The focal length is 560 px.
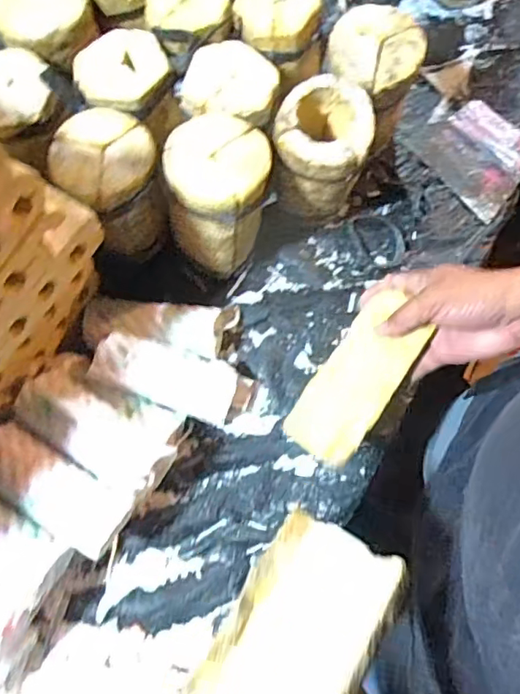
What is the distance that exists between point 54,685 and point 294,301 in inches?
16.59

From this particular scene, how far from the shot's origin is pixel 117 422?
0.509m

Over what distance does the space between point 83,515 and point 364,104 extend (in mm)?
438

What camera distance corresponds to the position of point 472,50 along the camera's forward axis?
69.1cm

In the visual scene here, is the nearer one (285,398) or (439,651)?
(439,651)

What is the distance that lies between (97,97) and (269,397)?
333mm

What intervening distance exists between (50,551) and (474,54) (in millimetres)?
732

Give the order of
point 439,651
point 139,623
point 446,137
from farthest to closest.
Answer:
point 446,137 → point 139,623 → point 439,651

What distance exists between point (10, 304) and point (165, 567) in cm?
28.6

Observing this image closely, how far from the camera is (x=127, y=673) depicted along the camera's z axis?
0.511 meters

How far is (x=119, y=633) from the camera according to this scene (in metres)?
0.523

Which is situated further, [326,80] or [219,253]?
[219,253]

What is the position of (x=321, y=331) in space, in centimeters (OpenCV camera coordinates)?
(6.7, -1.7, 60.1)

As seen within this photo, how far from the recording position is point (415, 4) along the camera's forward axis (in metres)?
0.704

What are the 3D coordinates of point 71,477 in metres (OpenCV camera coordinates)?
(-0.164, 0.114, 0.494)

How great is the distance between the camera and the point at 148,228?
1.838 feet

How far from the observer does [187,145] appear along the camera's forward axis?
0.481 meters

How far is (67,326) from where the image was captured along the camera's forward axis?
553mm

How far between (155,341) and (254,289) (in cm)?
13.1

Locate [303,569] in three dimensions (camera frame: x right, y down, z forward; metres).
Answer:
(0.029, 0.149, 0.382)

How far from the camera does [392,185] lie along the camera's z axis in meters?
0.635

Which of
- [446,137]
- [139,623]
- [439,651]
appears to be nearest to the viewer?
[439,651]

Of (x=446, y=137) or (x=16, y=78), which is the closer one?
(x=16, y=78)
